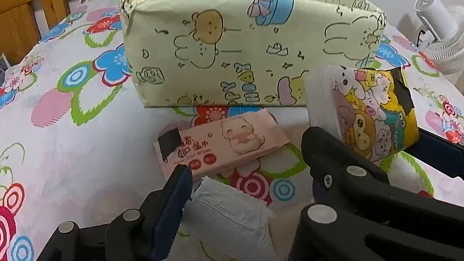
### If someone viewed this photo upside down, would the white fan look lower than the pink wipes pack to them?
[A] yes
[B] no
A

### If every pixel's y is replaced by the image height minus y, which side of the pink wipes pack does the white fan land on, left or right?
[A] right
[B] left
A

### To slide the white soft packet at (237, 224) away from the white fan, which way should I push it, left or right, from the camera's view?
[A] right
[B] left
B

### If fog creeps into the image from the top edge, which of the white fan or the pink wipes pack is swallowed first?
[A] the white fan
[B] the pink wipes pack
A

